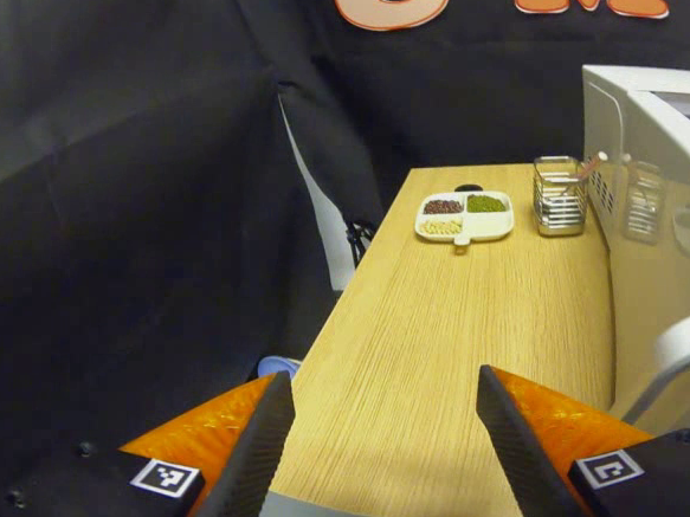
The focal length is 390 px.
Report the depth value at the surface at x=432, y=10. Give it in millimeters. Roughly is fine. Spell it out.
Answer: Six hundred forty-five millimetres
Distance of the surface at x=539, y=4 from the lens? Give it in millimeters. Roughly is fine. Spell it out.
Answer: Five hundred forty-five millimetres
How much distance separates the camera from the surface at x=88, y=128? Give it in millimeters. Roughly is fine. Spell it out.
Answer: Four hundred sixty-nine millimetres
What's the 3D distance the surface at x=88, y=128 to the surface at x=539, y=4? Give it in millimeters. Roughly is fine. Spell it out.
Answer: Nine hundred ten millimetres
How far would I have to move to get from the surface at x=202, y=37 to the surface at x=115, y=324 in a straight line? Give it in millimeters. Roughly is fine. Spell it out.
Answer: Six hundred seventy-six millimetres
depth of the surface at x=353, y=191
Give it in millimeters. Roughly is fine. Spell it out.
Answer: One thousand seventy-eight millimetres
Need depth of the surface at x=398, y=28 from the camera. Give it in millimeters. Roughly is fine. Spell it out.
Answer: Seven hundred nine millimetres
